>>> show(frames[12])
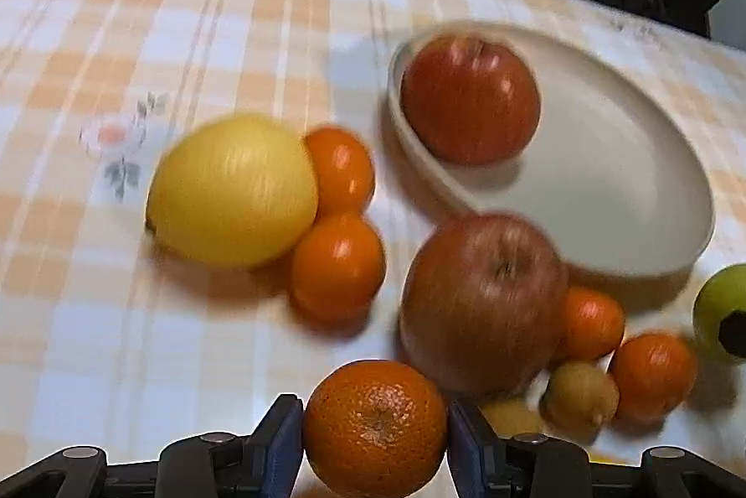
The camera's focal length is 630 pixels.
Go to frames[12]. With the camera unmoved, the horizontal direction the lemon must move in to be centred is right.
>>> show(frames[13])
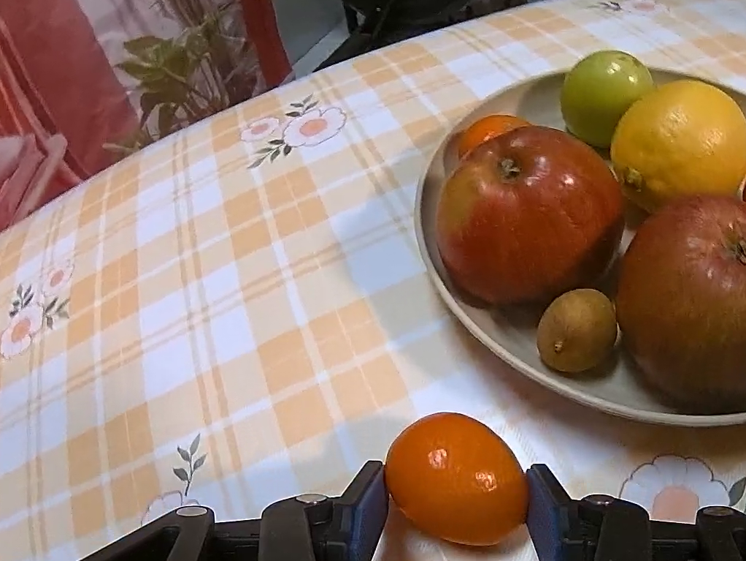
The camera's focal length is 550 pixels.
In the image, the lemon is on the right.
